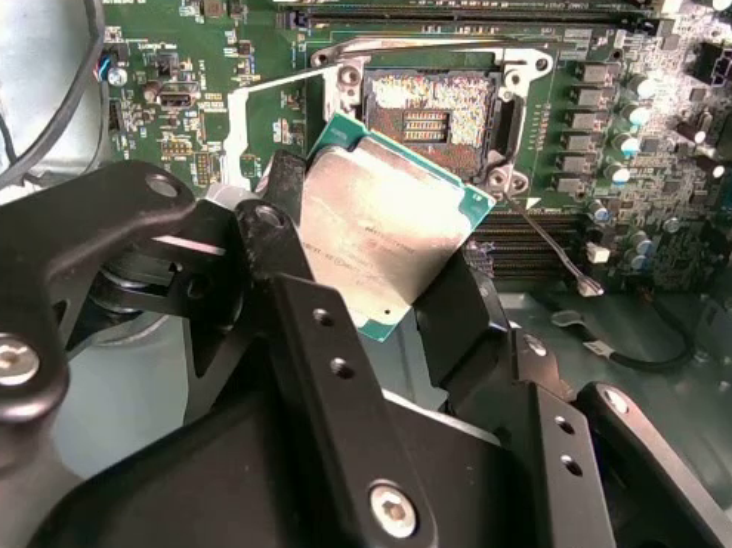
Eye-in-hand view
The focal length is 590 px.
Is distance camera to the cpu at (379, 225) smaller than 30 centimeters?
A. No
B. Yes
B
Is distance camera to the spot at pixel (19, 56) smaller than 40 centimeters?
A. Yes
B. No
A
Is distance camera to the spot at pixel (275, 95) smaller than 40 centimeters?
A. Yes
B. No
A
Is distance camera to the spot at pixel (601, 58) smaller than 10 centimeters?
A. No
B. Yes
A
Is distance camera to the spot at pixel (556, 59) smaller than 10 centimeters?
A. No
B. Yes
A
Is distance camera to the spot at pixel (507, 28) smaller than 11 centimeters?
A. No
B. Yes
A
